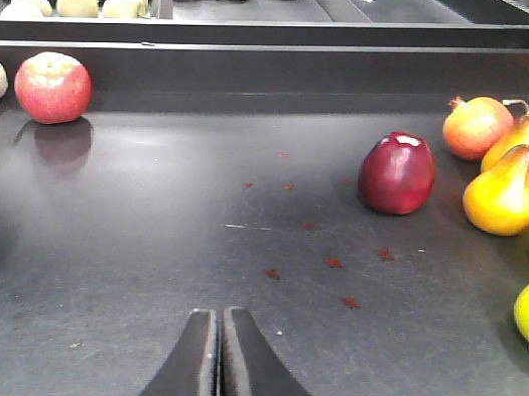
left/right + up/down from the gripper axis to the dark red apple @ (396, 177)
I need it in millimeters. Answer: 192 mm right, 72 mm down
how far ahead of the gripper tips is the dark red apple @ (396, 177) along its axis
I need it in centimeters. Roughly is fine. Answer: 40 cm
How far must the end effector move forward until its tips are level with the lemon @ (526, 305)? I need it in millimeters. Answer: 246 mm
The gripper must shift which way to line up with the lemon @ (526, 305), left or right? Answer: right
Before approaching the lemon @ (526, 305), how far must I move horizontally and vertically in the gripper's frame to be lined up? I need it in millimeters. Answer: 252 mm right, 136 mm down
